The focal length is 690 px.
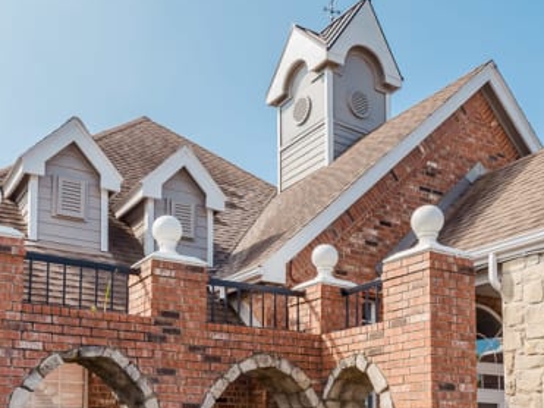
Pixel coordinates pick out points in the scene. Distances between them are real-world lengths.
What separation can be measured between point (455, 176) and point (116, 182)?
5.84 metres

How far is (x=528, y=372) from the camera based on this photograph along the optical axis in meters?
7.92

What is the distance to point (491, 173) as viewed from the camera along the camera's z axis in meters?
11.8

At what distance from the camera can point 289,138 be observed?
15.8 meters

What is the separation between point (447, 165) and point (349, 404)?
537 centimetres

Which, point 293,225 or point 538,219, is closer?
point 538,219

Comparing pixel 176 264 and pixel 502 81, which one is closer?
pixel 176 264

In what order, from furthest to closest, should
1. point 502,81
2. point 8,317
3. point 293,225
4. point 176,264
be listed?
point 502,81
point 293,225
point 176,264
point 8,317

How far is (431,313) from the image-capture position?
23.1 ft

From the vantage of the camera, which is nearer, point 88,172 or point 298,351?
point 298,351

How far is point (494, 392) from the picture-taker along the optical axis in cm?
1076

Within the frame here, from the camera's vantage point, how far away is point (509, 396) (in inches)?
318

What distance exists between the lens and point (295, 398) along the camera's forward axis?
8.55 m

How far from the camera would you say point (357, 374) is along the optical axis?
8.33 m

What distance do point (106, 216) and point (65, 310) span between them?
4.40 m

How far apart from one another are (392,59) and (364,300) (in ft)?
25.2

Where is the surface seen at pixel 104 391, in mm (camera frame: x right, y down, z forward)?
(-2325, 2593, 9210)

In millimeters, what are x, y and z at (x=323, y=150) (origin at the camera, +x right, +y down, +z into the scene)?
(1027, -1027, 14733)

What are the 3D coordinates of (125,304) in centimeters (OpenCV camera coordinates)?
(-217, 149, 999)

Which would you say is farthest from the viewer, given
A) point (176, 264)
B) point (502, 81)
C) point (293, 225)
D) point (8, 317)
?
point (502, 81)

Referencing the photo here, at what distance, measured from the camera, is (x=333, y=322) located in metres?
8.79

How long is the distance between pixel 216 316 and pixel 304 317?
1.64 meters

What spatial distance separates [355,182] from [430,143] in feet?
6.40
